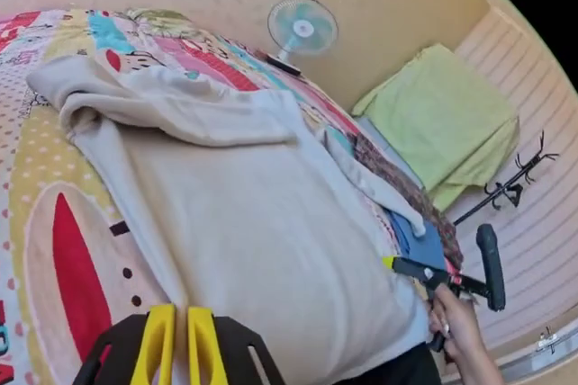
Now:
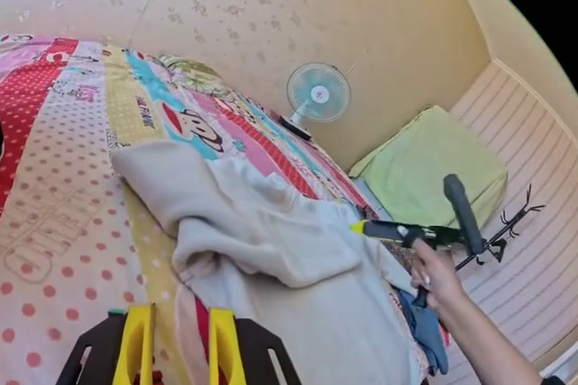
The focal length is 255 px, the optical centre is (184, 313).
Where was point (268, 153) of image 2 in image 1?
[236, 83]
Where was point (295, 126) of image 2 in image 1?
[283, 62]
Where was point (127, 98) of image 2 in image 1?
[67, 52]
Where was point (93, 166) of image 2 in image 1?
[3, 116]
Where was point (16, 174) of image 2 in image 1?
out of view
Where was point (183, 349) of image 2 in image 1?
[28, 245]
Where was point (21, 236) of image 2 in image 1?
out of view
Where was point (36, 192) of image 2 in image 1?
out of view
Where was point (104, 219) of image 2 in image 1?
out of view
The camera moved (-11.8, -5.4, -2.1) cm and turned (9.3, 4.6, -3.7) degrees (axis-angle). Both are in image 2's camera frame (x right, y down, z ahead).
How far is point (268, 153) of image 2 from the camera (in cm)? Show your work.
Match in image 1: (236, 83)
Lens distortion: too large to triangulate
Depth ≈ 59.3 cm
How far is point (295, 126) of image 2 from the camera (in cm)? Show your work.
Match in image 1: (283, 62)
Lens distortion: too large to triangulate
Depth ≈ 110.2 cm
